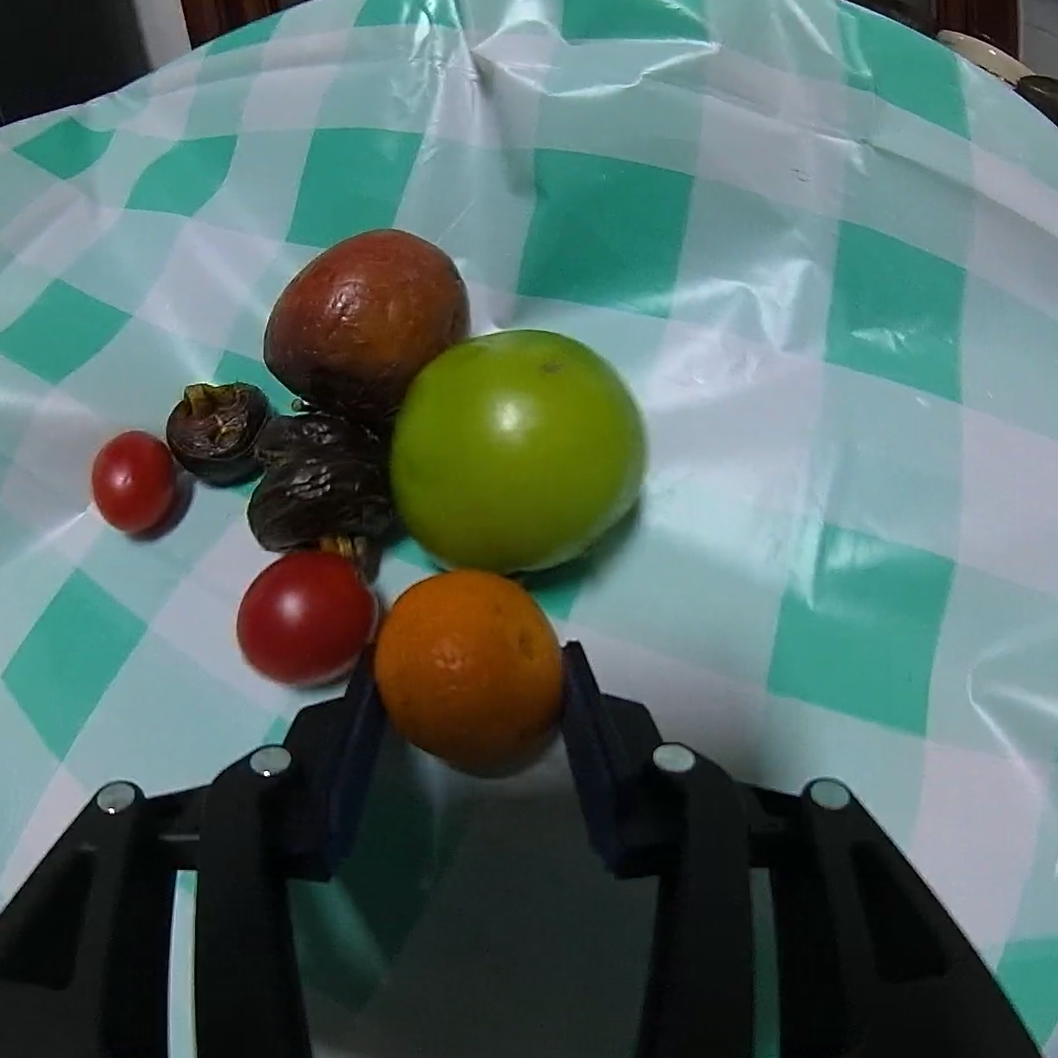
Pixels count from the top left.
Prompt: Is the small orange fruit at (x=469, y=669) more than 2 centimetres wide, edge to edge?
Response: yes

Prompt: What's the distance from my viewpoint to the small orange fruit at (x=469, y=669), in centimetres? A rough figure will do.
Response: approximately 10 centimetres

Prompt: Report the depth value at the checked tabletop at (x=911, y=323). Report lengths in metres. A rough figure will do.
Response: approximately 0.13 metres

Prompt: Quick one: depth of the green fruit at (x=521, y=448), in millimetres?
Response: approximately 110 millimetres

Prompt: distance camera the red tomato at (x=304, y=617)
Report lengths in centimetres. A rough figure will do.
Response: approximately 11 centimetres

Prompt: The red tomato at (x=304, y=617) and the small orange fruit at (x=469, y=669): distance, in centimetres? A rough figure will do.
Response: approximately 4 centimetres

